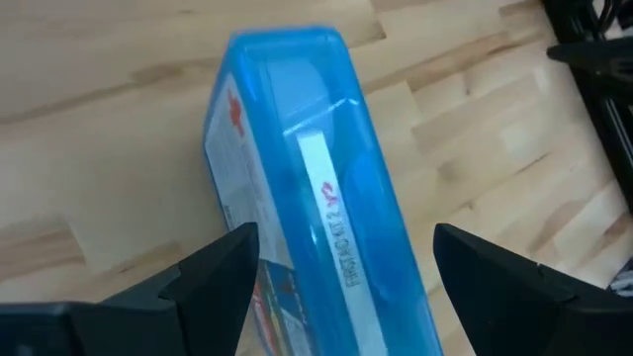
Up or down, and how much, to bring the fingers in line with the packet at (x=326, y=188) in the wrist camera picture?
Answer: Up by 0.019 metres.
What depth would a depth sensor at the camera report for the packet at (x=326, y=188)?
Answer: 0.099 metres.
